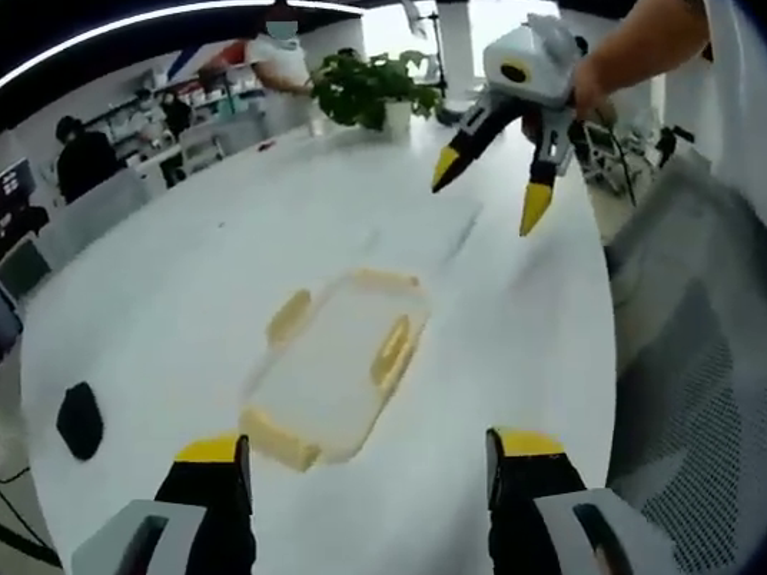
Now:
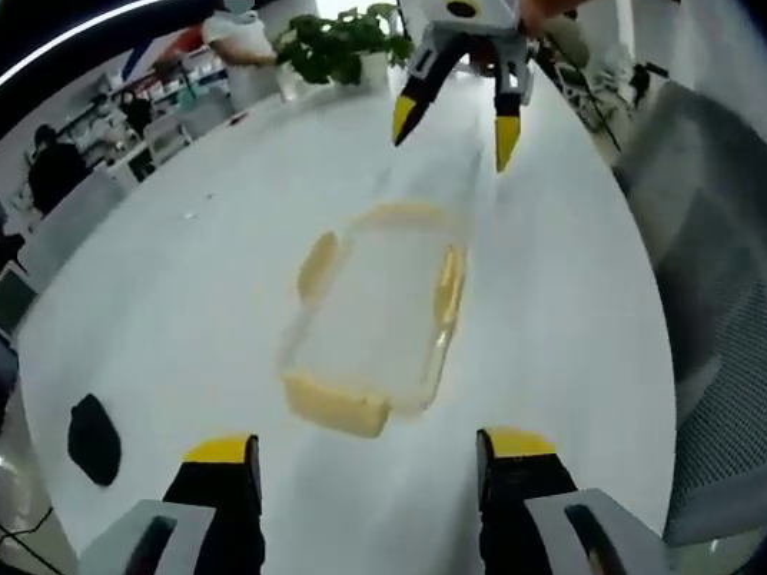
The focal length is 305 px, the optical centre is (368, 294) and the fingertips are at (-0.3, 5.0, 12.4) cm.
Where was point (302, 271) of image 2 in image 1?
[273, 320]
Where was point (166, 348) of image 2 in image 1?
[156, 356]
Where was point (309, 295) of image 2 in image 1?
[278, 340]
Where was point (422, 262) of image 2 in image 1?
[377, 329]
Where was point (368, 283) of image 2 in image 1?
[329, 340]
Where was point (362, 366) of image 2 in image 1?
[306, 411]
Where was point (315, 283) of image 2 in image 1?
[284, 332]
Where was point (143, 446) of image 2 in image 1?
[123, 435]
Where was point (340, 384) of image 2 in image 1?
[284, 422]
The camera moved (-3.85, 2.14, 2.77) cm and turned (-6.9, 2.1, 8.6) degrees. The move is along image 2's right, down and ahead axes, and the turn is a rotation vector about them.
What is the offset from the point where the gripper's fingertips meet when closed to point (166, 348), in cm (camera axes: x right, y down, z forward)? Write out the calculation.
Match in image 1: (156, 356)
Lens distortion: too large to triangulate
Depth by eye ≈ 23.8 cm
Right of the camera ≈ -19.1 cm
Down from the camera ≈ 5.1 cm
Offset = (right, down, depth) - fingertips = (-19.1, 5.1, 23.8) - (-0.3, 5.0, 12.4) = (-18.8, 0.1, 11.4) cm
Between the fingers? no
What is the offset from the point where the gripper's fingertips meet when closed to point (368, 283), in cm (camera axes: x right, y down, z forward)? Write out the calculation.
Match in image 1: (329, 340)
Lens distortion: small
Without the rotation = (329, 340) rotated by (6.9, -2.1, -8.6) degrees = (323, 309)
Parallax in x = 323 - 368 = -45 px
Pixels from centre = 323 - 368 = -45 px
Depth = (focal length × move right - pixels from centre × move ahead) / parallax = (305 × (-3.85) - (-45) × 2.77) / (-45) = (-1174.25 - (-124.65)) / (-45) = -1049.6 / (-45) = 23.3 cm
Right of the camera = (x - centre x) × depth / focal length = (368 - 368) × 23.3 / 305 = 0.0 cm
Down from the camera = (y - centre y) × depth / focal length = (283 - 294) × 23.3 / 305 = -0.8 cm
Offset = (right, down, depth) - fingertips = (0.0, -0.8, 23.3) - (-0.3, 5.0, 12.4) = (0.3, -5.8, 10.9) cm
Between the fingers? no
